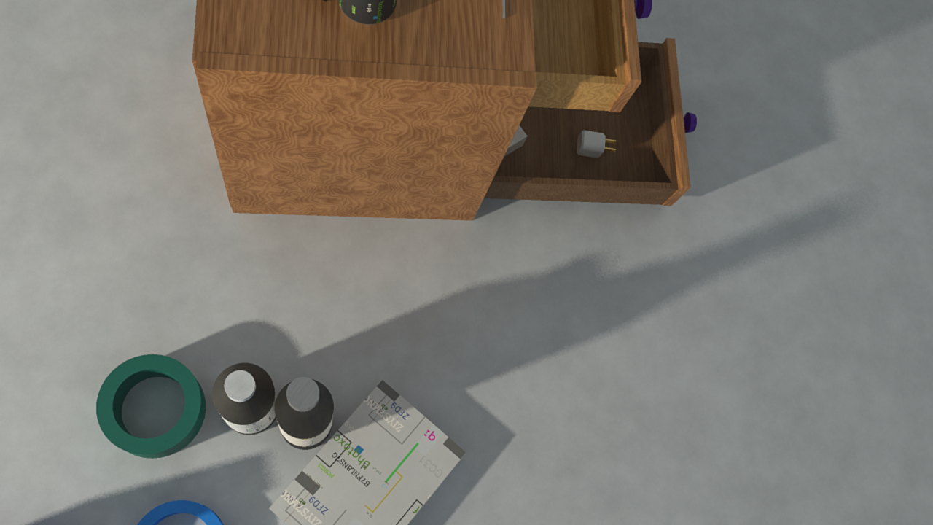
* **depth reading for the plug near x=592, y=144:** 115.8 centimeters.
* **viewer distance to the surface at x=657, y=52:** 119.5 centimeters.
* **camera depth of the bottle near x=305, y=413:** 84.8 centimeters.
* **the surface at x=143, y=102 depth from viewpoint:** 112.9 centimeters.
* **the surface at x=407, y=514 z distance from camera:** 100.5 centimeters.
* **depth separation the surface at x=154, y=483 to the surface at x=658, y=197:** 16.3 centimeters.
